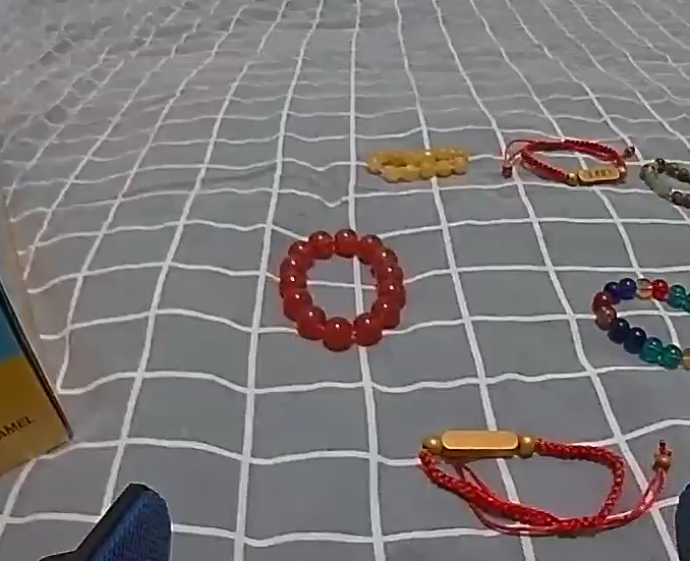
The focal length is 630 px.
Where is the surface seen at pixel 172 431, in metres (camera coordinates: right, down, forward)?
(-0.068, 0.057, 0.232)

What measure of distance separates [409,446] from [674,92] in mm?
468

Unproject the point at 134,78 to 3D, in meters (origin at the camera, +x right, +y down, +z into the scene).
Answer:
(-0.207, -0.196, 0.565)

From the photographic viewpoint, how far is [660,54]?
604mm

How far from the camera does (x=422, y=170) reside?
1.229 feet

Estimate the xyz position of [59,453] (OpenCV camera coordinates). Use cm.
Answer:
(-11.8, 6.8, 23.0)

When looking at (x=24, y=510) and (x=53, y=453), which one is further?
(x=53, y=453)

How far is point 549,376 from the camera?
25.0cm

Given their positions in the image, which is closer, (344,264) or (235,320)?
(235,320)

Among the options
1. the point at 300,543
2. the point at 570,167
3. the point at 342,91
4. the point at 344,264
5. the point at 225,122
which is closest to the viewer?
the point at 300,543

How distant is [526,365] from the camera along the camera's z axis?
0.256m

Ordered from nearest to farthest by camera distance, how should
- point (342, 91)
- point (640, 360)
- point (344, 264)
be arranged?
point (640, 360) < point (344, 264) < point (342, 91)

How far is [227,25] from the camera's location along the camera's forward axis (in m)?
0.699

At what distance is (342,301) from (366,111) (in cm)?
20.4

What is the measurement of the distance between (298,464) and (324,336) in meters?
0.069

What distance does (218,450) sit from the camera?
22.7 cm

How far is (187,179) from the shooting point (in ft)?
1.247

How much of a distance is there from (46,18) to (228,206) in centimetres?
72.4

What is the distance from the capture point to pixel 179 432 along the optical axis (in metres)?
0.232

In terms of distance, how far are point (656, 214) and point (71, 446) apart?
32.9 cm

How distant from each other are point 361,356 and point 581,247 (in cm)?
13.6

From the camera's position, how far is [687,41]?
0.648 metres

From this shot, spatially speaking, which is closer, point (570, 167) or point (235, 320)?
point (235, 320)
